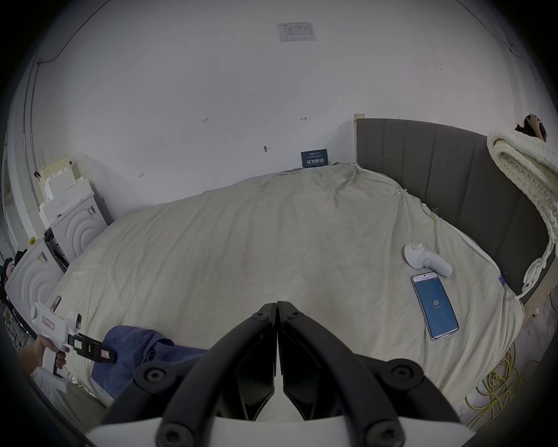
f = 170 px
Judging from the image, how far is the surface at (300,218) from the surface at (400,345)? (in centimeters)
About 45.7 cm.
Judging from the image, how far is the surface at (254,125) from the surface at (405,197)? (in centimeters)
About 91.8 cm.
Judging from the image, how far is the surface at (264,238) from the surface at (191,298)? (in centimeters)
About 26.7 cm.
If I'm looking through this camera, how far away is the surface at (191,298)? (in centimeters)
36.3 cm, roughly.
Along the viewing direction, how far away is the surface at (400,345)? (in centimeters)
Roughly 19.4 cm.
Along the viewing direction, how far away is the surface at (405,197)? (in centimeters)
The camera is 50.9 cm from the surface at (405,197).
